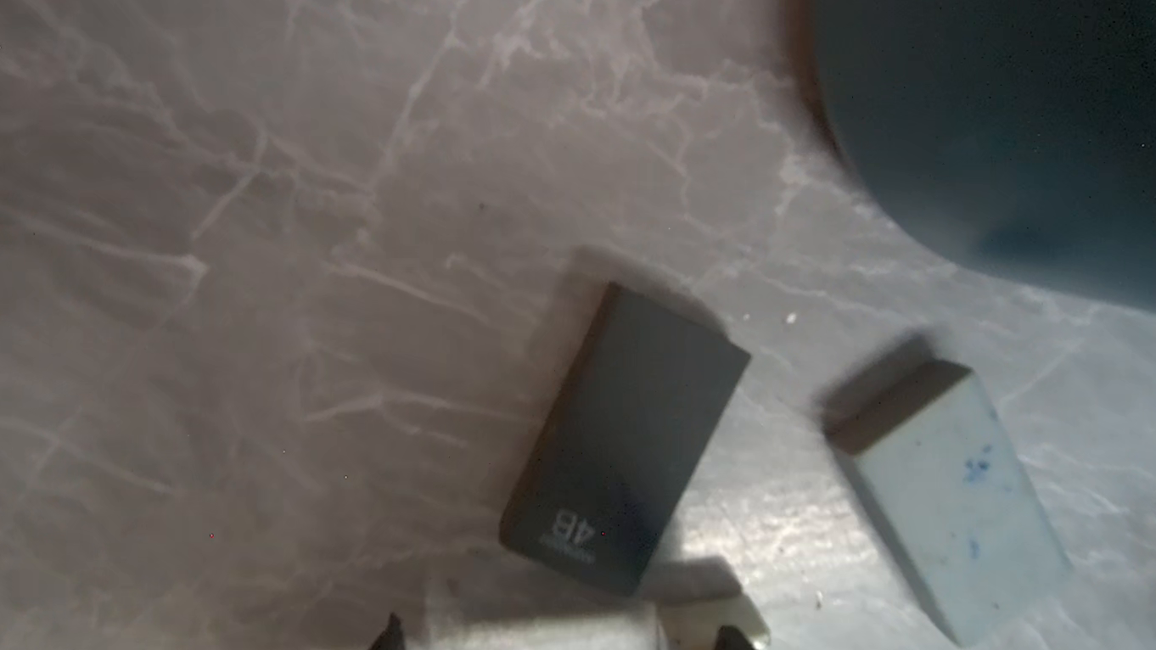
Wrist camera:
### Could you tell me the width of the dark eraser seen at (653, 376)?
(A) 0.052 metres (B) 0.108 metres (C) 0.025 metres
(C)

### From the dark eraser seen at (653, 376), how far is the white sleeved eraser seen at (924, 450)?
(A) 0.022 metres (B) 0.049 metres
(B)

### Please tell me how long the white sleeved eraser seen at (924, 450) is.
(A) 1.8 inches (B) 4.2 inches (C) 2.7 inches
(A)

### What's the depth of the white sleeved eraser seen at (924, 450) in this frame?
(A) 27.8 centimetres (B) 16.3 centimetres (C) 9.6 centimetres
(C)

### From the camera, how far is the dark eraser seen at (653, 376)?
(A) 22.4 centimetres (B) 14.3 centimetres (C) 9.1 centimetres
(C)

